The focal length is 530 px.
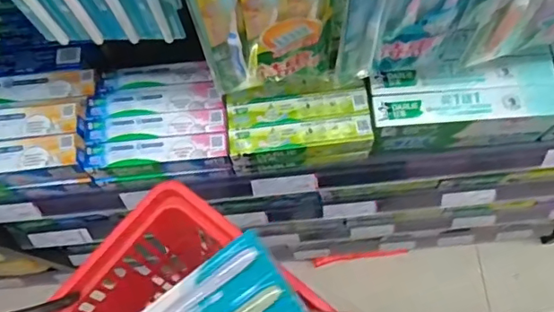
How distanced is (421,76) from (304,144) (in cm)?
17.4

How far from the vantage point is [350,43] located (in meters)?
0.542

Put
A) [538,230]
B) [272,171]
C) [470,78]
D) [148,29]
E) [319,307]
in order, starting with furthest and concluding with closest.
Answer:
[538,230]
[272,171]
[470,78]
[148,29]
[319,307]

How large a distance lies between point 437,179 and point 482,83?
25.1 cm

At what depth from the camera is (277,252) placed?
50.00 inches

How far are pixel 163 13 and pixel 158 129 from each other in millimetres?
184

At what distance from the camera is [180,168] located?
69.4cm

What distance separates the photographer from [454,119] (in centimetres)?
65.9

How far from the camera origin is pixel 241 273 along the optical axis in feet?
1.636

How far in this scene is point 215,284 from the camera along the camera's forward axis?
20.04 inches

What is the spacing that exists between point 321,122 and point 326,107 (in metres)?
0.022

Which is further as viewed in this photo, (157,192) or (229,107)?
(229,107)

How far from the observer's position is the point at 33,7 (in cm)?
53.4

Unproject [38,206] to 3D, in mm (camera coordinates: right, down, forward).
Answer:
(-349, 73, 778)

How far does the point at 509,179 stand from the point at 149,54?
25.41 inches

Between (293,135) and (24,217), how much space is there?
0.423m

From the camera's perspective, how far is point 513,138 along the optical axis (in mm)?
722

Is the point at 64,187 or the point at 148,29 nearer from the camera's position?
the point at 148,29

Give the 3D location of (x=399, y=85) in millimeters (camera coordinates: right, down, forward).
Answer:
(158, -91, 680)

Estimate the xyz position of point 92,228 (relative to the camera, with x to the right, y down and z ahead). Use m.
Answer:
(-0.315, 0.123, 0.912)

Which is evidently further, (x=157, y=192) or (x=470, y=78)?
(x=470, y=78)

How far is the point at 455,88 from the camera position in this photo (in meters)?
0.669

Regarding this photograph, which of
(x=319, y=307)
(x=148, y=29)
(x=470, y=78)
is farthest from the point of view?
(x=470, y=78)
